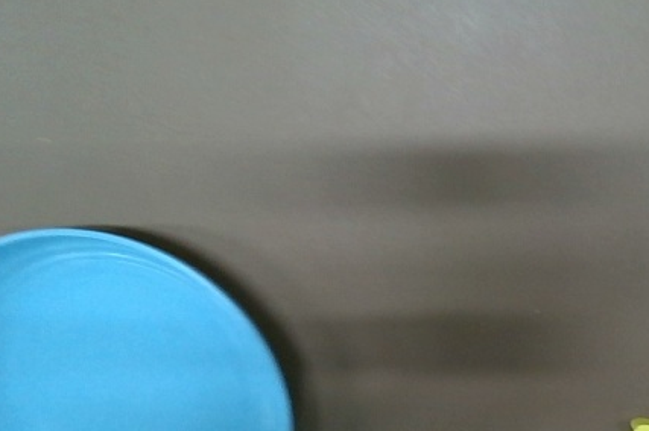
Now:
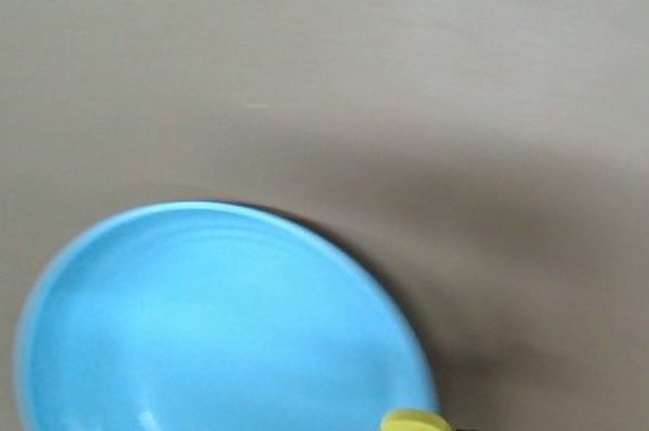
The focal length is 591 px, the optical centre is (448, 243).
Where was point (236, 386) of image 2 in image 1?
[120, 393]
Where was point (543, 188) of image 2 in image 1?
[319, 142]
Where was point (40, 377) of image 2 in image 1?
out of view
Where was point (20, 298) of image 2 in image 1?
out of view
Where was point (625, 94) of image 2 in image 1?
[358, 40]
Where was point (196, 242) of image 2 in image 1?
[40, 274]
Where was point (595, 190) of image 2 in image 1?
[362, 130]
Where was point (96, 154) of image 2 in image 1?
out of view
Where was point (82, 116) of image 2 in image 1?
out of view
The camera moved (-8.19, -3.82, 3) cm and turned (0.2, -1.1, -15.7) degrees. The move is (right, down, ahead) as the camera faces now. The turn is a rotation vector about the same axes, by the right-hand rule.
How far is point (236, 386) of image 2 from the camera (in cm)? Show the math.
Same point in image 1: (120, 393)
Lens distortion: small
Corrected for the turn = (120, 393) rotated by (-0.2, 1.1, 15.7) degrees = (106, 302)
Shift in x = 106 − 236 = -130 px
Pixels from centre = 106 − 448 = -342 px
Depth = (focal length × move right − pixels from centre × move ahead) / shift = (591 × (-8.19) − (-342) × 3) / (-130) = (-4840.29 − (-1026)) / (-130) = -3814.29 / (-130) = 29.3 cm
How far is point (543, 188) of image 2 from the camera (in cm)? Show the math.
Same point in image 1: (319, 142)
Lens distortion: small
Corrected for the turn = (319, 142) rotated by (-0.2, 1.1, 15.7) degrees = (362, 115)
Shift in x = 362 − 543 = -181 px
Pixels from centre = 362 − 448 = -86 px
Depth = (focal length × move right − pixels from centre × move ahead) / shift = (591 × (-8.19) − (-86) × 3) / (-181) = (-4840.29 − (-258)) / (-181) = -4582.29 / (-181) = 25.3 cm
